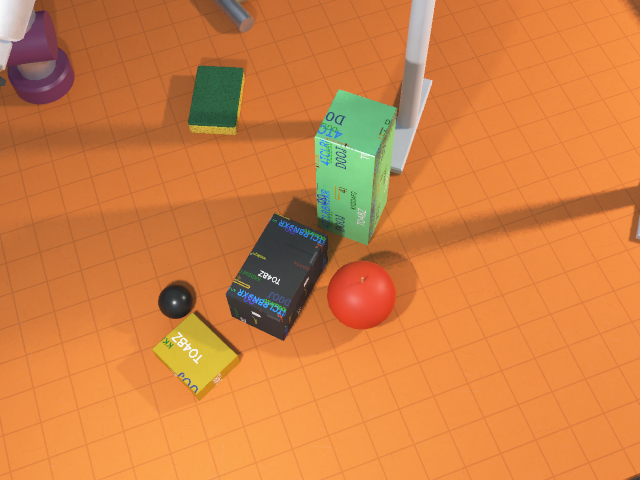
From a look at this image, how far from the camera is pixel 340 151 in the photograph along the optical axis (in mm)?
906

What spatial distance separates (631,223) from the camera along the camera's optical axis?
3.556 feet

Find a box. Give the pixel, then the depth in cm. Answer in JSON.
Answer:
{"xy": [353, 165], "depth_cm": 92.1}

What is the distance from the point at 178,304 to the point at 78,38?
0.487m

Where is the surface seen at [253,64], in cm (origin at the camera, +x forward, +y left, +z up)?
(121.3, 9.7, 25.6)

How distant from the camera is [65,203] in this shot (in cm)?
111.0

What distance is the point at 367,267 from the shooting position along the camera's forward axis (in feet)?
3.219

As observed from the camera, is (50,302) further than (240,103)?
No

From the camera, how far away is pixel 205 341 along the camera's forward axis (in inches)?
38.91

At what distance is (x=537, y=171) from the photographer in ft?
3.682

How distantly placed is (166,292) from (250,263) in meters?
0.110

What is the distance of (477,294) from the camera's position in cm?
104.1

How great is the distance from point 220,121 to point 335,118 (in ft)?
0.899

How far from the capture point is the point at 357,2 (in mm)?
1265

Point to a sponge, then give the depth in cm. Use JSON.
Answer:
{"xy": [216, 100], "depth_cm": 115.4}

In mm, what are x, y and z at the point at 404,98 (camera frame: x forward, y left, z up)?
(1088, -111, 185)

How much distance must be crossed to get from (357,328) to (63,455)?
1.213ft

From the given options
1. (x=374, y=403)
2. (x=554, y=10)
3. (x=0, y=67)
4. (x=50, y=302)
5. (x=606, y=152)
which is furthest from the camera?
(x=554, y=10)

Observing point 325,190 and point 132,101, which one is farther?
point 132,101
